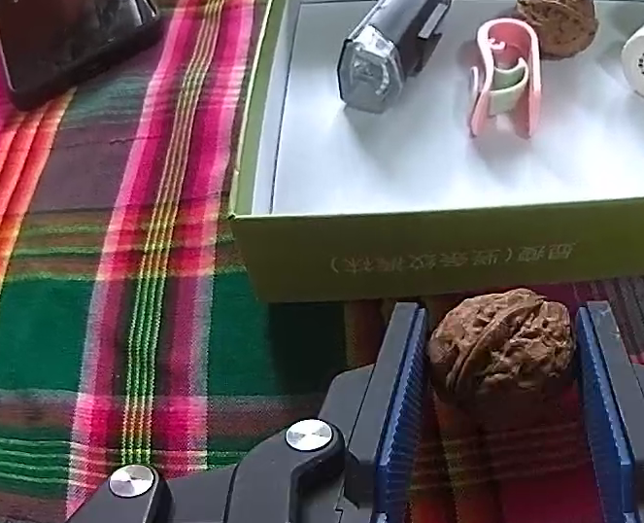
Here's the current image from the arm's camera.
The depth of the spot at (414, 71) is 19.8 centimetres.
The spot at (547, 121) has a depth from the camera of 18.7 centimetres.
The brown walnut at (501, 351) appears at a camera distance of 10.4 centimetres.
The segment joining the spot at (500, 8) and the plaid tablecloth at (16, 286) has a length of 21.4 centimetres.
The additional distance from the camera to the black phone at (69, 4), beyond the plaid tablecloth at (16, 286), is 7.1 centimetres.
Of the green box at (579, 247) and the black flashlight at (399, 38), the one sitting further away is the black flashlight.
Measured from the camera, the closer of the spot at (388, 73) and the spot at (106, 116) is the spot at (388, 73).
